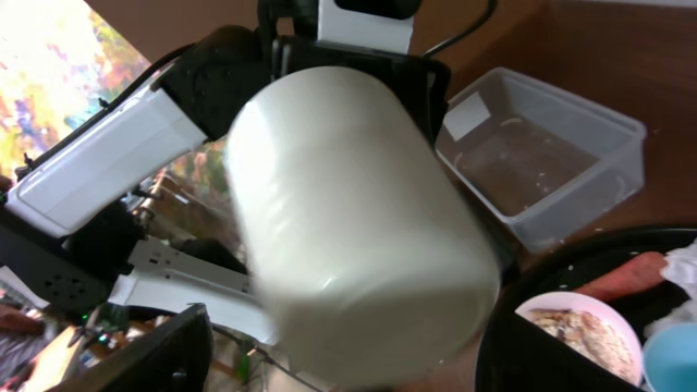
<question>Calculate the distance from the blue cup seen at (679, 365) to the surface at (208, 61). Answer in m.</question>
<answer>0.412</answer>
<question>Which one is less deep in the scene, the surface at (404, 199) or the blue cup seen at (679, 365)?</question>
<answer>surface at (404, 199)</answer>
<question>Compute the depth of the surface at (179, 132) in camera coordinates. Answer in m.</question>
<answer>0.267</answer>
<question>Who's farther from the camera here, the surface at (208, 61) or the surface at (48, 36)?</question>
<answer>surface at (48, 36)</answer>
<question>So which is further, the surface at (48, 78) or the surface at (157, 148)?</question>
<answer>surface at (48, 78)</answer>
